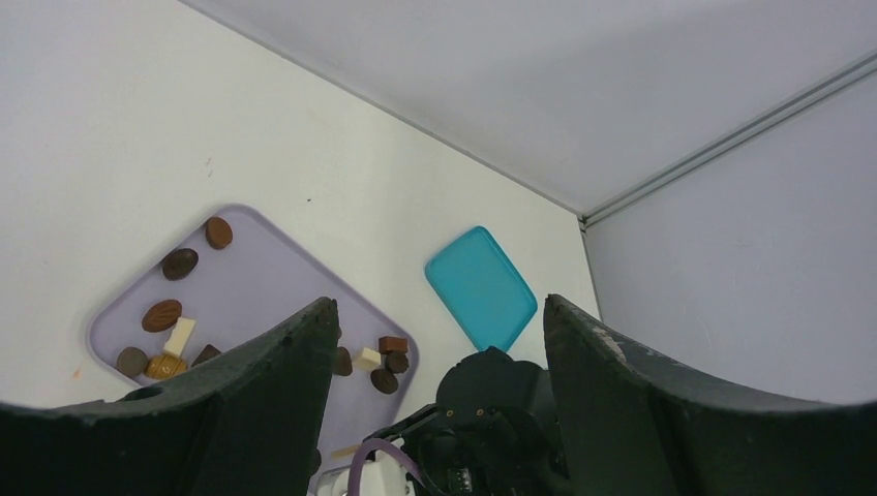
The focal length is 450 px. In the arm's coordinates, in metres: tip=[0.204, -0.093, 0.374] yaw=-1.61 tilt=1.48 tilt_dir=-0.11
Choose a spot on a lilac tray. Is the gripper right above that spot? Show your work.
Lilac tray: pixel (253, 281)
Spot straight below the gripper: (186, 450)
Offset right in the image ≈ 0.019 m
Offset up in the image ≈ 0.175 m
Image right, in the arm's axes = (cos(yaw), sin(yaw)) = (cos(-1.61), sin(-1.61)) = (-0.039, -0.999)
Image up, in the arm's axes = (-sin(yaw), cos(yaw)) = (0.999, -0.039)
Move = offset right × image right + offset up × image up = 0.019 × (-0.039, -0.999) + 0.175 × (0.999, -0.039) = (0.174, -0.026) m
Goal = tip + move = (0.204, -0.093) + (0.174, -0.026) = (0.378, -0.119) m
Distance to move = √(0.174² + (-0.026)²) = 0.176 m
Lined up (within 0.02 m)? 0.176 ≥ 0.02, so no
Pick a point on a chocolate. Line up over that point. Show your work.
Chocolate: pixel (181, 260)
Spot straight below the gripper: (186, 450)
Offset right in the image ≈ -0.055 m
Offset up in the image ≈ 0.164 m
Image right, in the arm's axes = (cos(yaw), sin(yaw)) = (cos(-1.61), sin(-1.61)) = (-0.039, -0.999)
Image up, in the arm's axes = (-sin(yaw), cos(yaw)) = (0.999, -0.039)
Move = offset right × image right + offset up × image up = -0.055 × (-0.039, -0.999) + 0.164 × (0.999, -0.039) = (0.166, 0.049) m
Goal = tip + move = (0.204, -0.093) + (0.166, 0.049) = (0.370, -0.044) m
Distance to move = √(0.166² + 0.049²) = 0.173 m
Lined up before moving (within 0.02 m)? 0.173 ≥ 0.02, so no
